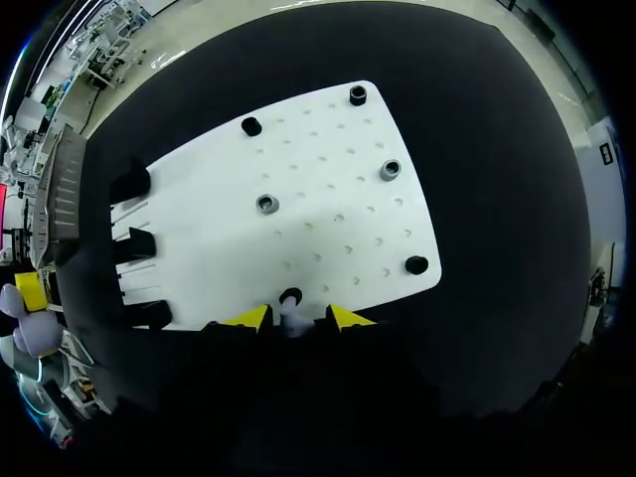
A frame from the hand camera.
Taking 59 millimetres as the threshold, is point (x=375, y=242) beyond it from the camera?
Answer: yep
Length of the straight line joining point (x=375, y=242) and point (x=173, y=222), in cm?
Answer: approx 15.6 centimetres
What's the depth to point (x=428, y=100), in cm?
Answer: It's roughly 12.7 centimetres from the lens.
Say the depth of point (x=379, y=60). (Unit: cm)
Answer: Its depth is about 13.5 centimetres.
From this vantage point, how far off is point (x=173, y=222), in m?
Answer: 0.150 metres or so.
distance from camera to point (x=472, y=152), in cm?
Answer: 11.9 centimetres from the camera.
